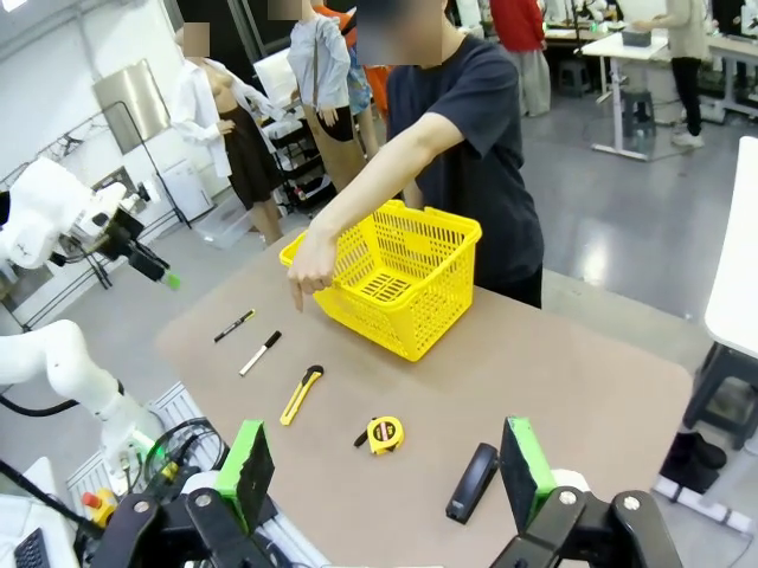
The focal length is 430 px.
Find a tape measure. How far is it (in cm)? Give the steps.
Location: (385, 434)
Edges: (371, 451), (396, 418)
Span in the image = sqrt((396 - 371)^2 + (451 - 418)^2) = 41 px
Physical span: about 6.9 cm
Distance = focal length * physical span / span in the image = 430 * 6.9 / 41 = 72.4 cm
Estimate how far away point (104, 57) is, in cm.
309.9
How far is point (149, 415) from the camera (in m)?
1.013
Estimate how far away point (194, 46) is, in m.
2.009
